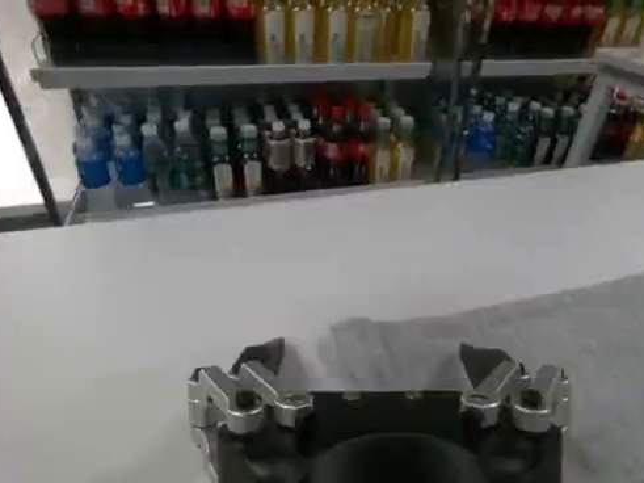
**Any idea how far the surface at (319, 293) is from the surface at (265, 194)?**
0.935 m.

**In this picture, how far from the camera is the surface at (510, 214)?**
0.360 m.

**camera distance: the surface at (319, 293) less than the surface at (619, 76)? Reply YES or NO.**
YES.

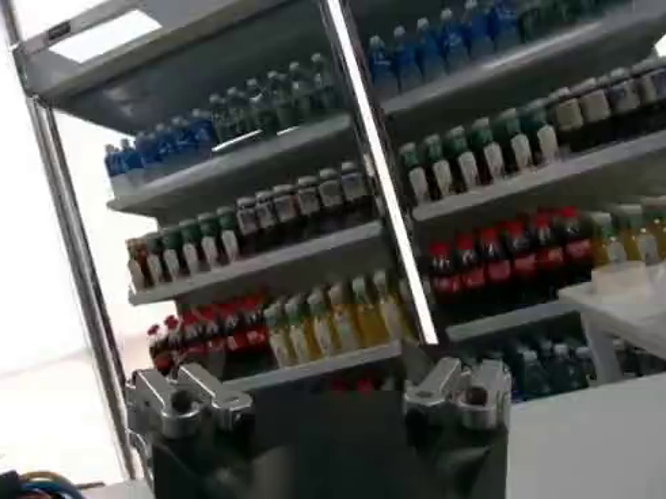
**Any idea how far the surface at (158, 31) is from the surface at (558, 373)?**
1.555 m.

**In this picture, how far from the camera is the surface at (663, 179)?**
1.526 m.

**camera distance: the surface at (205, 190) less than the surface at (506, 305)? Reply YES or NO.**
NO.

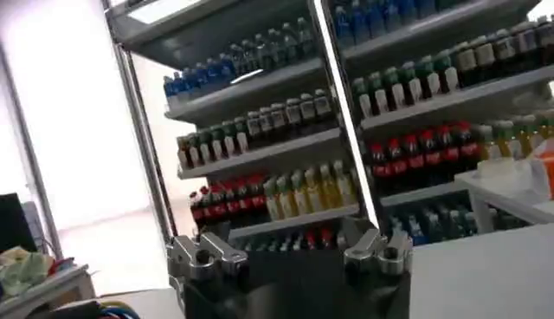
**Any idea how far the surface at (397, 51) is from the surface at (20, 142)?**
3.347 m.

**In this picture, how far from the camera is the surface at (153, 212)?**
2.368 m.

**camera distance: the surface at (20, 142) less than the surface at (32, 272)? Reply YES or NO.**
NO.

